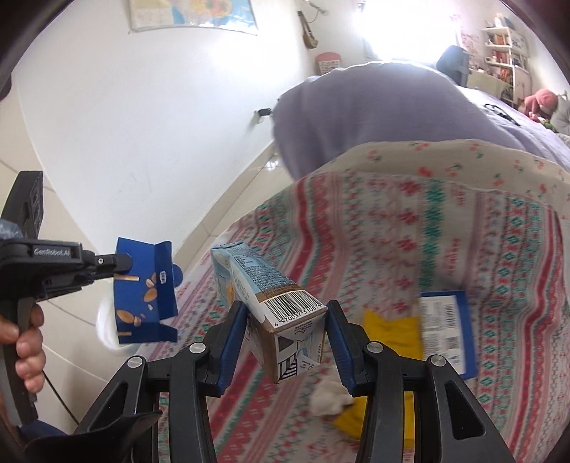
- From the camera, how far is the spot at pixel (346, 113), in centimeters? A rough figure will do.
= 19
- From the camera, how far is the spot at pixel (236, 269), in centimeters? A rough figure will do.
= 14
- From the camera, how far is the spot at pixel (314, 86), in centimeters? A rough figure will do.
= 20
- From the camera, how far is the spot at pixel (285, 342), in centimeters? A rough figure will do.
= 10
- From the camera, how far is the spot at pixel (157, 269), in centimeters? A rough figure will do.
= 24
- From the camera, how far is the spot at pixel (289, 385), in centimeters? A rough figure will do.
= 16
